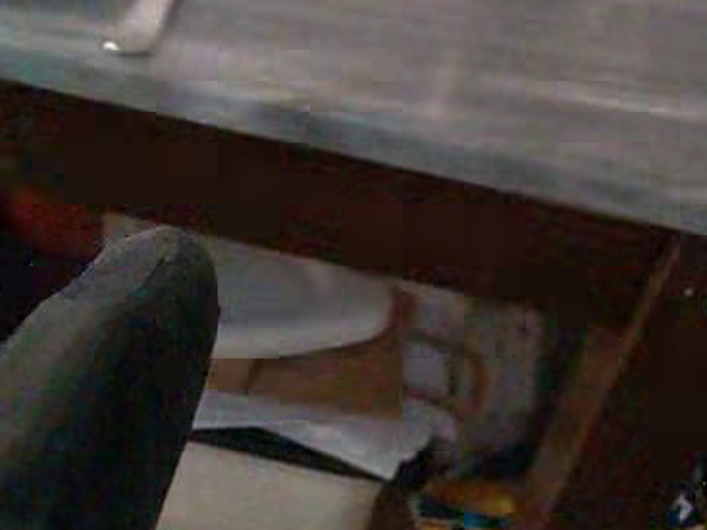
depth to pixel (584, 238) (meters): 0.293
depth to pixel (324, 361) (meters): 0.829
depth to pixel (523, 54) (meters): 0.368
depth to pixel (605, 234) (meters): 0.290
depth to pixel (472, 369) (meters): 0.851
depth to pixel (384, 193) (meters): 0.300
